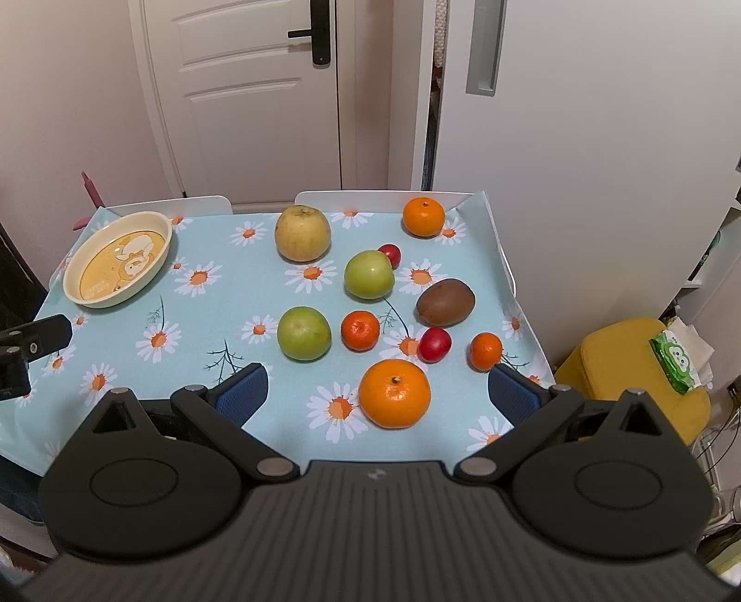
Between the green packet at [660, 341] and the kiwi, which has the smaller pixel column number, counting from the image's left edge: the green packet at [660, 341] or the kiwi?

The kiwi

Suppose the lens is sharp at the distance of the green packet at [660, 341]. Is the kiwi blurry from being behind the focus or in front of the focus?

In front of the focus

If depth is the z coordinate along the optical axis, pointing away from the lens, is the depth of the green packet at [660, 341] higher than that of the large orange at [394, 389]?

Yes

From the camera's view, to catch the kiwi before it topples sideways into the green packet at [660, 341], put the support on its left or right side?

Right

